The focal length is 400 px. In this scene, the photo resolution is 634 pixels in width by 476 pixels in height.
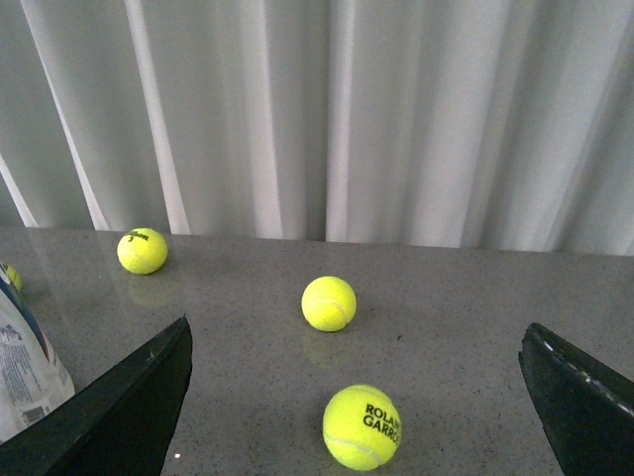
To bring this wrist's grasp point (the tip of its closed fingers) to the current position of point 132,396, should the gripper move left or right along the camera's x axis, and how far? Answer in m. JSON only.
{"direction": "left", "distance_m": 0.042}

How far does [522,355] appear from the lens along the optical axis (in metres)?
0.100

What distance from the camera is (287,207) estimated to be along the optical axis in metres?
0.669

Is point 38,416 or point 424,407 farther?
point 424,407

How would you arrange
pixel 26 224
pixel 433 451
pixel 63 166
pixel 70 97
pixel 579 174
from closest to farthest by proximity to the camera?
pixel 433 451 < pixel 70 97 < pixel 579 174 < pixel 63 166 < pixel 26 224

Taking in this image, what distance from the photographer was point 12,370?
0.963 ft

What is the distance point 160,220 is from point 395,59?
484 millimetres

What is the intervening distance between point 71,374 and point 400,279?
44.0cm

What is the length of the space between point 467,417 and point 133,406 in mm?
394

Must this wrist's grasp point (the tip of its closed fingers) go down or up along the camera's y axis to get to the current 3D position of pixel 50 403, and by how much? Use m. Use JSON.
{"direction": "down", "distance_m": 0.109}

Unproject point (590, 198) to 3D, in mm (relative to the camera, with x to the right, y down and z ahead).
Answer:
(459, -74, 657)

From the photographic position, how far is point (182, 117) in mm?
589

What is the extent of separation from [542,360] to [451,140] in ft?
1.801

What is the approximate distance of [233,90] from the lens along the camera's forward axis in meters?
0.590

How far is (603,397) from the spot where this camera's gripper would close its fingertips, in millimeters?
54

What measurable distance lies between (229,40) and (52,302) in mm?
439

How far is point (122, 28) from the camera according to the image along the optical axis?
0.538m

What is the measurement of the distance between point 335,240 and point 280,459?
0.402 meters

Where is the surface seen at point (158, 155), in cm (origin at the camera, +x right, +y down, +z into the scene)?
(-24.8, -13.7, 61.6)

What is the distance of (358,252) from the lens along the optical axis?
0.663 m

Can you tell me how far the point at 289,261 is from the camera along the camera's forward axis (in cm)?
63.6

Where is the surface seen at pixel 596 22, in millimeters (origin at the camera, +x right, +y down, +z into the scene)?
(353, -278, 494)

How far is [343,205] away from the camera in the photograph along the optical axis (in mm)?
646

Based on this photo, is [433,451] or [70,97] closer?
[433,451]

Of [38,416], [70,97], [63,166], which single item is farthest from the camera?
[63,166]

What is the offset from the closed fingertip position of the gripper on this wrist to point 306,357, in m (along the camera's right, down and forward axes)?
(-0.020, 0.110, 0.356)

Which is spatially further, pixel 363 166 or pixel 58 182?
pixel 58 182
